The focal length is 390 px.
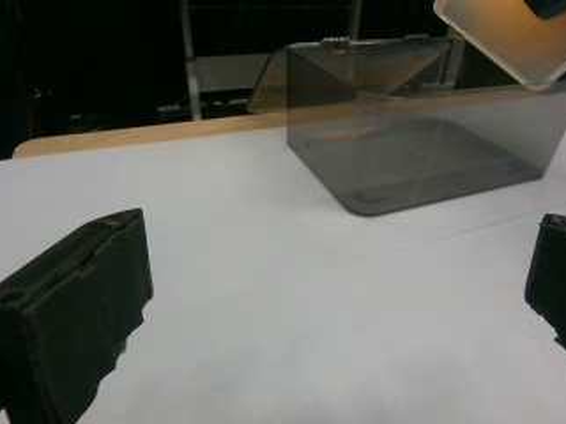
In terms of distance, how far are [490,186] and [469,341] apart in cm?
18.2

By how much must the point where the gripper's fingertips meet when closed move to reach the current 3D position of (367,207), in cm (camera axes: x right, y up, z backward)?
(5.2, 1.1, -19.0)

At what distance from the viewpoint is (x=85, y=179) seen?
0.349 meters

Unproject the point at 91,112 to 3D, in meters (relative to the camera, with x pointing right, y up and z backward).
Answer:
(-0.866, 0.453, -1.779)

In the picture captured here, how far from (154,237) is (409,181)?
19.9cm

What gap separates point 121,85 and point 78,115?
0.337 meters

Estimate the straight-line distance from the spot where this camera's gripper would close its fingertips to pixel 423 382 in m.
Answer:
0.125

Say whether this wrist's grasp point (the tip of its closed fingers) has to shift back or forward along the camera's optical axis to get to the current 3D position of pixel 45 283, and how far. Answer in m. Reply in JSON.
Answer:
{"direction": "back", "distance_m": 0.052}

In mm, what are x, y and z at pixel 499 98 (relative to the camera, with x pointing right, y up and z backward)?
(166, 87, -283)

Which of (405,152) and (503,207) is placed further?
(503,207)

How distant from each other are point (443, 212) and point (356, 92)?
0.130 m

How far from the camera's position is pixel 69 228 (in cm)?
29.2

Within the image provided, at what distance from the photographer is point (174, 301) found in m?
0.235

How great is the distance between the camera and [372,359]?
0.202 metres

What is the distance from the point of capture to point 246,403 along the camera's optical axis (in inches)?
7.23

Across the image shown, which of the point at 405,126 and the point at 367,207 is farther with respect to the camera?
the point at 367,207

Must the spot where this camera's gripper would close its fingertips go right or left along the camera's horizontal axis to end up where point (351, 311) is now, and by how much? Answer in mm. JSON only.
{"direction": "right", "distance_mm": 26}

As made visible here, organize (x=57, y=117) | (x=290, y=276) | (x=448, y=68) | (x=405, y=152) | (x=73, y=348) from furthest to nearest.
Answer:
1. (x=57, y=117)
2. (x=448, y=68)
3. (x=405, y=152)
4. (x=290, y=276)
5. (x=73, y=348)

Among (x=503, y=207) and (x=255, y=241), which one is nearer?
(x=255, y=241)

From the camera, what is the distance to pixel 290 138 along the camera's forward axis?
0.399 metres

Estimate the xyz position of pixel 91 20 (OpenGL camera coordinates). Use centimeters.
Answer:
(-74.2, 74.5, -152.0)

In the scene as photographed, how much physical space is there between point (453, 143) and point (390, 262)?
0.110m

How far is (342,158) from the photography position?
0.976 feet

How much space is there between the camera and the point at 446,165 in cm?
30.3

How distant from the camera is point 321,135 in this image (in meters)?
0.327

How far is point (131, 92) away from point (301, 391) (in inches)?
66.63

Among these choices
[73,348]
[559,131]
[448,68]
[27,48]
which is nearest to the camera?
[73,348]
